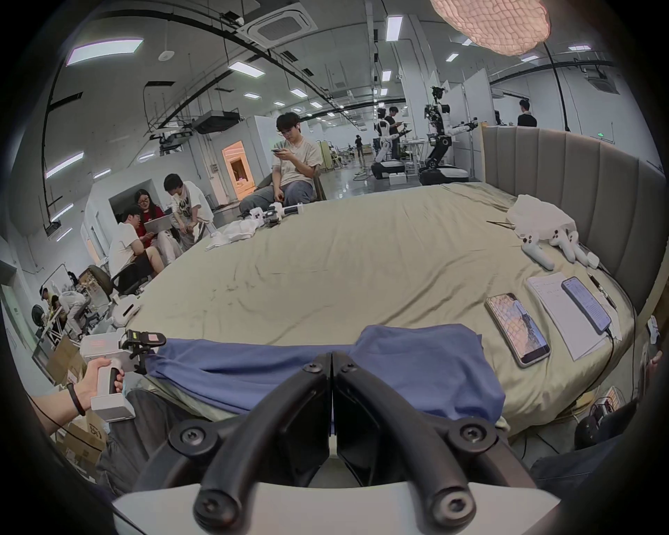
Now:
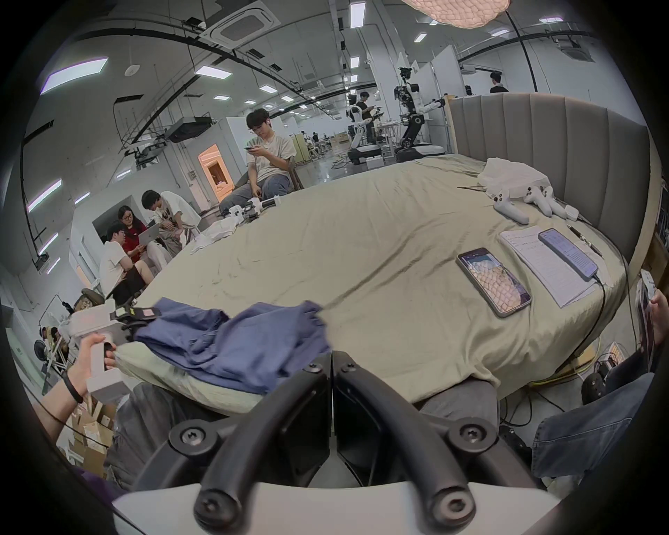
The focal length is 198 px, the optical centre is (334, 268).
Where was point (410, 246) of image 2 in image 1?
[440, 283]
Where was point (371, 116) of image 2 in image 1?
[398, 132]
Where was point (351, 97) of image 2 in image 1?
[380, 111]
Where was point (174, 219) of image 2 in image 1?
[190, 211]
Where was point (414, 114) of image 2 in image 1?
[442, 135]
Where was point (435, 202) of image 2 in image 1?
[465, 236]
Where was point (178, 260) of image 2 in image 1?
[189, 256]
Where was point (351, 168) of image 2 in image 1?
[373, 182]
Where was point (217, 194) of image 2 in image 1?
[236, 190]
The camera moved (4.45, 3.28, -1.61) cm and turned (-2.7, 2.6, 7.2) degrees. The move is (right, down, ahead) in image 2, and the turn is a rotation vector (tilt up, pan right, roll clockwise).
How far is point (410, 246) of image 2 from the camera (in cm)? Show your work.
In image 1: (440, 283)
Lens distortion: too large to triangulate
Estimated depth ≈ 40.1 cm
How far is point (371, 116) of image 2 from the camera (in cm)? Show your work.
In image 1: (398, 132)
Lens distortion: too large to triangulate
Estimated depth ≈ 329.7 cm
